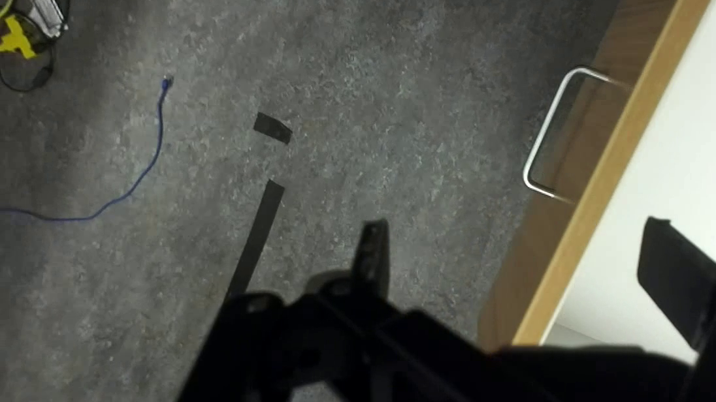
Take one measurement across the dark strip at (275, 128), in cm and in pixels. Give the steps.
True size ~ 9.8 cm
Edges: (255, 120), (291, 135)
Apparent size = sqrt((291 - 255)**2 + (135 - 120)**2) = 39 px
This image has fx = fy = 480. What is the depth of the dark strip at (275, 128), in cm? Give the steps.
Distance = focal length * true size / apparent size = 480 * 9.8 / 39 = 120.6 cm
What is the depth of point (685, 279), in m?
0.13
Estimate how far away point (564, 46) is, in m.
1.08
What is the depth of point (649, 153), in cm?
41.8
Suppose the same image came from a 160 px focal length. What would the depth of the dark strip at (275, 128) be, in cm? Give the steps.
Distance = focal length * true size / apparent size = 160 * 9.8 / 39 = 40.2 cm
